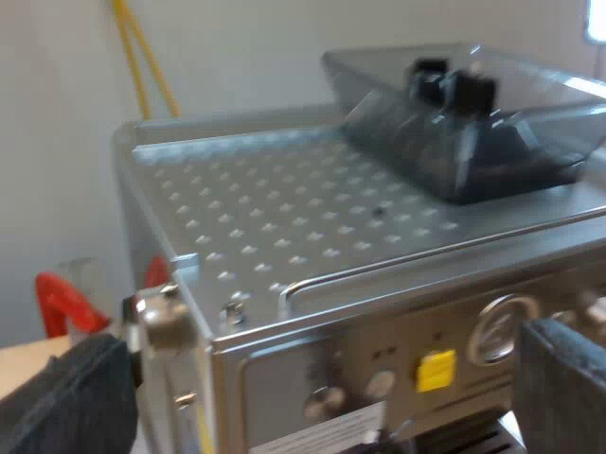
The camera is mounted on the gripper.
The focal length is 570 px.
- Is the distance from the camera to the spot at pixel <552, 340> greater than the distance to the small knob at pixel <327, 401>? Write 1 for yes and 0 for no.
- 0
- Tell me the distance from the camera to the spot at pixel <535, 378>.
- 10.8 centimetres
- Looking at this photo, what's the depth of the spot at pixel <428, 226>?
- 30.4 centimetres
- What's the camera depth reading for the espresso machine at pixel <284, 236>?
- 29.3 centimetres
